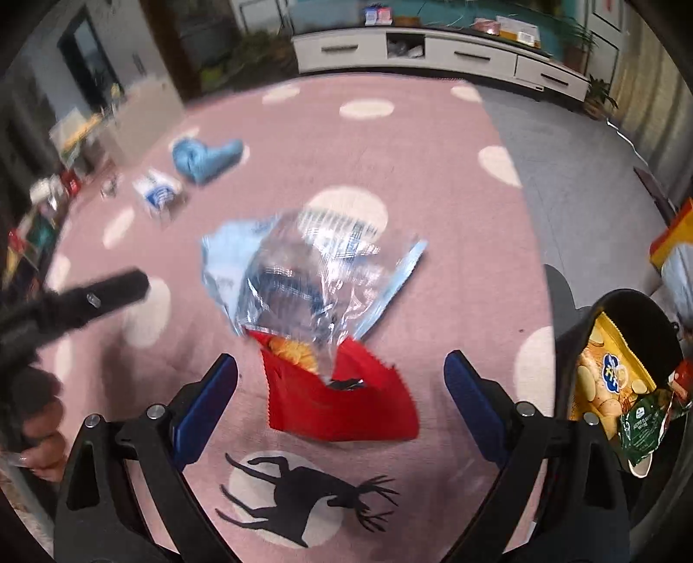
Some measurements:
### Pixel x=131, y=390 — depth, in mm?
156 millimetres.

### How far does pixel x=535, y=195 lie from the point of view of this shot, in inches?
29 inches.

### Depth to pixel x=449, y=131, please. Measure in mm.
256 millimetres.

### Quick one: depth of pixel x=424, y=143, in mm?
247 millimetres.

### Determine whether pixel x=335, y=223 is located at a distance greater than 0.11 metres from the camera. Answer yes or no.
Yes.

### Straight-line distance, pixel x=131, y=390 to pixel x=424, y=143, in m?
0.36 metres.

